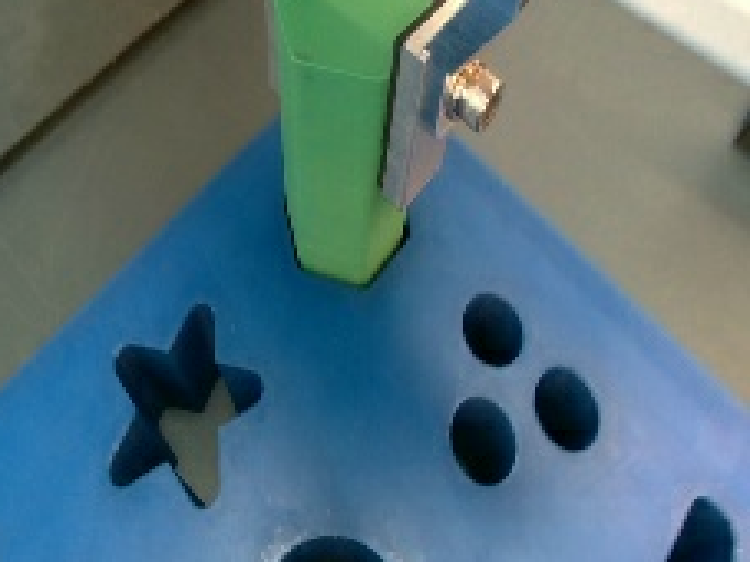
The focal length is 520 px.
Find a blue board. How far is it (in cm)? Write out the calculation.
Location: (487, 428)
Edges: (8, 385), (715, 385)
Apparent size = 715 - 8 = 707 px
Physical size ≈ 20.6 cm
Depth = focal length · physical size / apparent size = 520 · 20.6 / 707 = 15.2 cm
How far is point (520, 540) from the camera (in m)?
0.13
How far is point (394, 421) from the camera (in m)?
0.14
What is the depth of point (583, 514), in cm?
13.5
